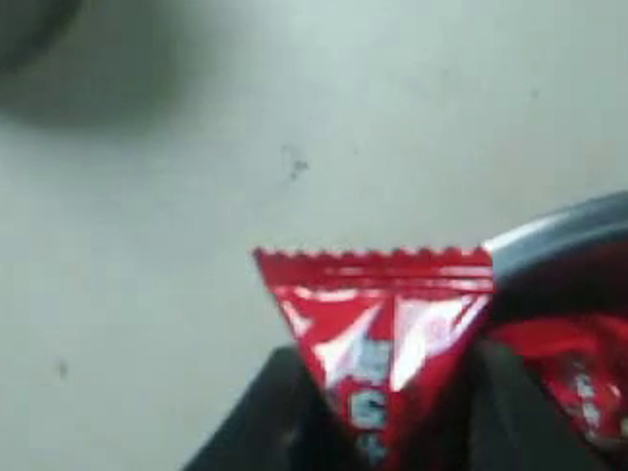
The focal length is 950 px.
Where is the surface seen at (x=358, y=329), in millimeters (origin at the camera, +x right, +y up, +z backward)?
(5, -10, -106)

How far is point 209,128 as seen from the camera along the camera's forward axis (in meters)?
0.23

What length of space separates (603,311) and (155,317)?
0.357 feet

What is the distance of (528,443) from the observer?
0.09m

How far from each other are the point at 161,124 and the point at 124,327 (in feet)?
0.16

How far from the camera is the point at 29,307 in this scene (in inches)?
9.77

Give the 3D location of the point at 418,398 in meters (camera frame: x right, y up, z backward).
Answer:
(0.011, -0.017, -0.103)

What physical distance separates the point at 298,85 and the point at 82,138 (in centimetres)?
6.0

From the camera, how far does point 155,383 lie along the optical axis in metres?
0.23

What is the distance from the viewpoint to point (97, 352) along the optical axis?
0.24 meters

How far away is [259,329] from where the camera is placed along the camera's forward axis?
222mm

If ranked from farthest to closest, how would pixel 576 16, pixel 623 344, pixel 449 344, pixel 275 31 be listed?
pixel 275 31 → pixel 576 16 → pixel 623 344 → pixel 449 344

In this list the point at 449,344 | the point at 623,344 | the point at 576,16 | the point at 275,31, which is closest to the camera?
the point at 449,344

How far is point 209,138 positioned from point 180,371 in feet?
0.18

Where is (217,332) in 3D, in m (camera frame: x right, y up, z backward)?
(-0.022, -0.022, -0.227)

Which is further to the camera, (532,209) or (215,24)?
(215,24)

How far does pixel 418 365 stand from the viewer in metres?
0.10

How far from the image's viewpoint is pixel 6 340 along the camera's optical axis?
250 mm

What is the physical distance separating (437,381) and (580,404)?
0.232ft

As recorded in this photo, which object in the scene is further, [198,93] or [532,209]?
[198,93]

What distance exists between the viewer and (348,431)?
0.340 ft
